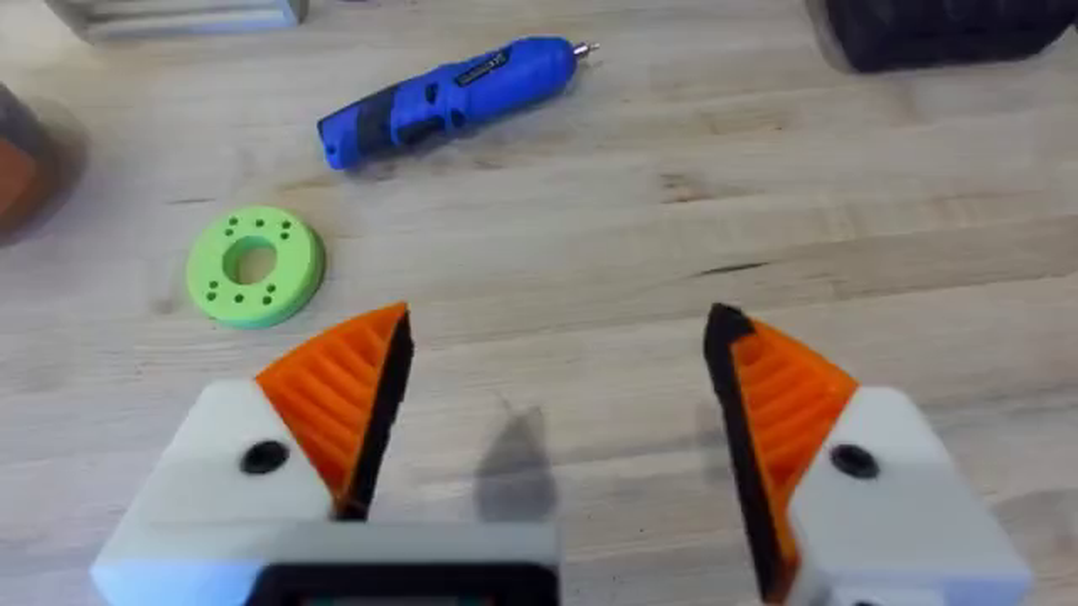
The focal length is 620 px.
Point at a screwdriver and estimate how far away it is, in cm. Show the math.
Pixel: (447, 101)
Endpoints: (322, 144), (588, 53)
Size in the image = √((588 - 322)² + (144 - 53)²) = 281 px
True size ≈ 22.1 cm
Depth = focal length × true size / size in the image = 620 × 22.1 / 281 = 48.8 cm
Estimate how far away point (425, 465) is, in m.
0.396
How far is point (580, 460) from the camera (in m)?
0.398
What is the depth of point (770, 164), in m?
0.479
